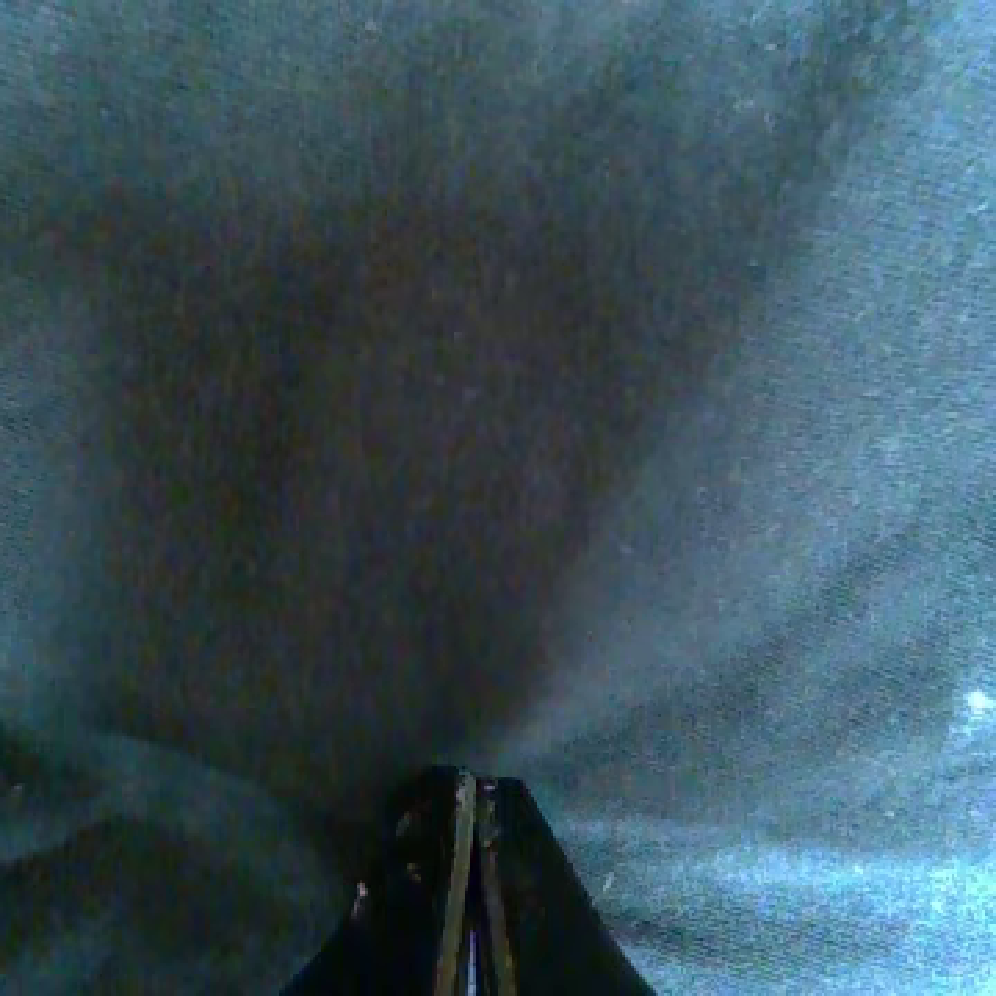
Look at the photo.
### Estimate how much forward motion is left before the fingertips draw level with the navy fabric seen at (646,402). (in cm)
1.5cm

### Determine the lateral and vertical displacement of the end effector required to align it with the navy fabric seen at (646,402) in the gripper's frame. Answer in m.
right: 0.018m / up: 0.041m

